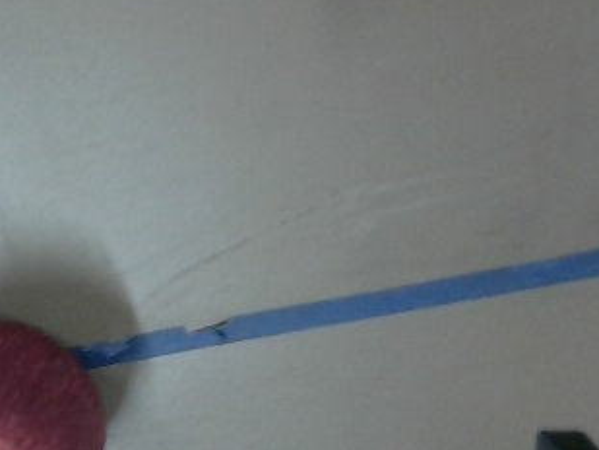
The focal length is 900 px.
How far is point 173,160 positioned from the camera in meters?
0.279

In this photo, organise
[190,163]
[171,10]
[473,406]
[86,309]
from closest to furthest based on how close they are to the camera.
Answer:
[171,10] < [190,163] < [86,309] < [473,406]

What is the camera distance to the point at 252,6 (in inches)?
10.27

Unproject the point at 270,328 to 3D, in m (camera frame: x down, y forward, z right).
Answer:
(0.034, 0.305, -0.010)

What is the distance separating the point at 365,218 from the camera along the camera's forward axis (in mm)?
290

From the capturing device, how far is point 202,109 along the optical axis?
0.273 meters

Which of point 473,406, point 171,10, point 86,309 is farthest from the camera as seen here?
point 473,406

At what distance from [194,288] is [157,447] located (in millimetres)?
65

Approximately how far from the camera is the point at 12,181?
28.0 cm

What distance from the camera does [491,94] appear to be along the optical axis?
10.84 inches

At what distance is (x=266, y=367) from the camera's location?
31.2 centimetres

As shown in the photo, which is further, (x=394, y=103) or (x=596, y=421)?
(x=596, y=421)

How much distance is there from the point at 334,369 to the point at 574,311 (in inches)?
3.13

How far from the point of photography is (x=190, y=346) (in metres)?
0.307

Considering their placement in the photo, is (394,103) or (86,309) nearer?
(394,103)

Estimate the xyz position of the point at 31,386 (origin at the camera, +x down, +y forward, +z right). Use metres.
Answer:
(0.048, 0.266, -0.079)

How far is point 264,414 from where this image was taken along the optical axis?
0.319 m

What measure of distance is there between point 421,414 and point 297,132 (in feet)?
0.360

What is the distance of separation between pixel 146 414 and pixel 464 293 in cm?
11.6

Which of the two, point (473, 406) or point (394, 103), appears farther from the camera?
point (473, 406)

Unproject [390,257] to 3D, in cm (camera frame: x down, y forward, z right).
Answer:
(1.0, 29.6, 2.9)

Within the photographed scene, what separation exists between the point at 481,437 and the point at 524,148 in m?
0.105

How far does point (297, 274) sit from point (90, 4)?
109 millimetres
